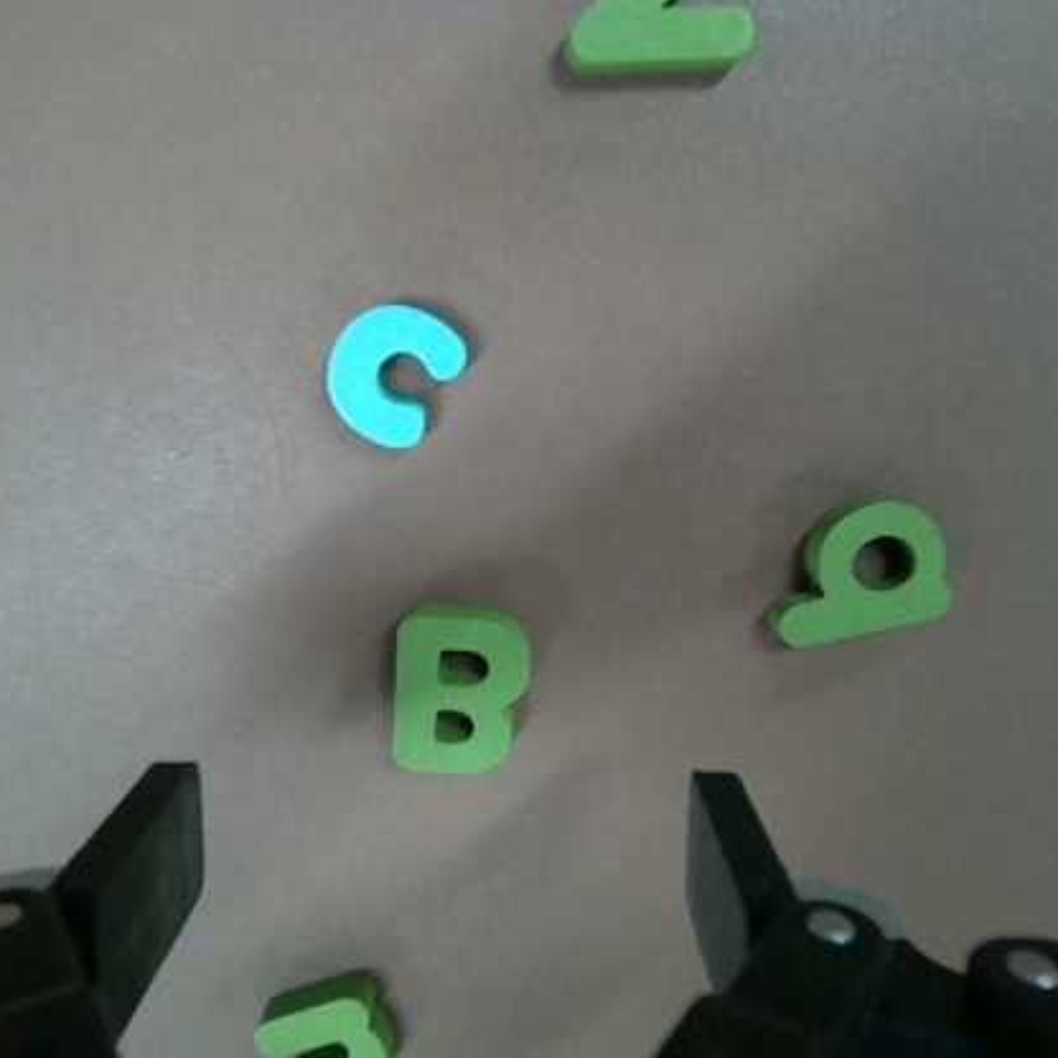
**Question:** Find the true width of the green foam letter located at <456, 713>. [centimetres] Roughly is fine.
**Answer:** About 2 cm, judging by the image.

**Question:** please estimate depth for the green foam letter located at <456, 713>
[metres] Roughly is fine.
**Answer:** About 0.19 m.

